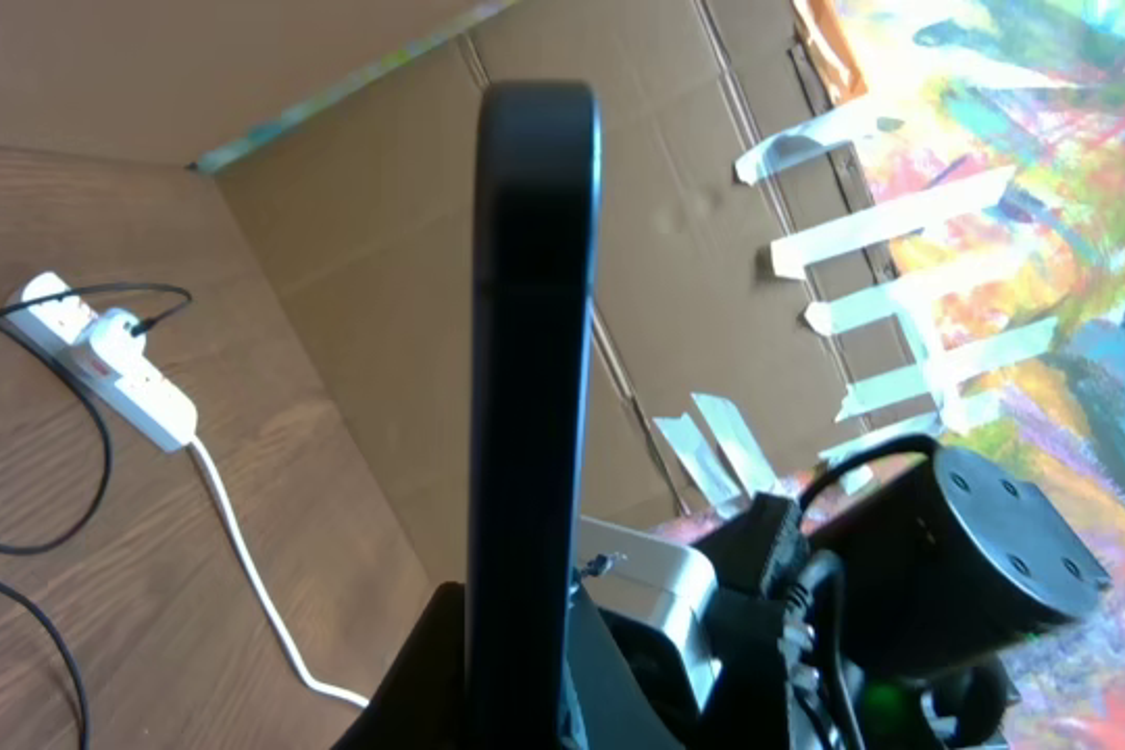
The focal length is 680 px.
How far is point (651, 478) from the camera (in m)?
1.086
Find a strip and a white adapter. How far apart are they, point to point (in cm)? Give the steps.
Strip: at (969, 194), depth: about 94.4 cm
White adapter: at (86, 340), depth: about 59.3 cm
Gap across the image: about 105.9 cm
Depth gap = 94.4 - 59.3 = 35.1 cm
Total distance = sqrt(gap across the image^2 + depth gap^2) = sqrt(105.9^2 + 35.1^2) = 111.6 cm
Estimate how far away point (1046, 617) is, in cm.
18.4
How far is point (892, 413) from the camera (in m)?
1.021
